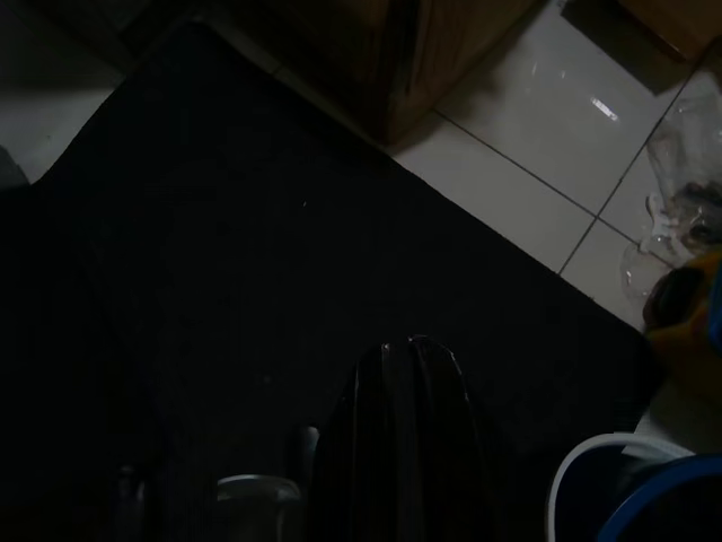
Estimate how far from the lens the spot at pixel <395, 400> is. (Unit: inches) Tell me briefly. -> The spot at pixel <395, 400> has a depth from the camera of 3.2 in.
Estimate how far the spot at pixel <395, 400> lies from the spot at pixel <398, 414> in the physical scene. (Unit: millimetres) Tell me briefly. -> Going straight from the spot at pixel <398, 414> to the spot at pixel <395, 400> covers 3 mm.
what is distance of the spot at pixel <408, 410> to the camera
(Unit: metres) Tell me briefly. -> The range from the camera to the spot at pixel <408, 410> is 0.079 m.
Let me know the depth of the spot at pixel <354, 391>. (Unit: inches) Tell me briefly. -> From where the picture was taken, the spot at pixel <354, 391> is about 3.4 in away.
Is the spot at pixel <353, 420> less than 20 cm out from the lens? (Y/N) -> Y.
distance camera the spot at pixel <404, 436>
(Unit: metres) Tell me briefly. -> From where the picture was taken, the spot at pixel <404, 436> is about 0.074 m away.
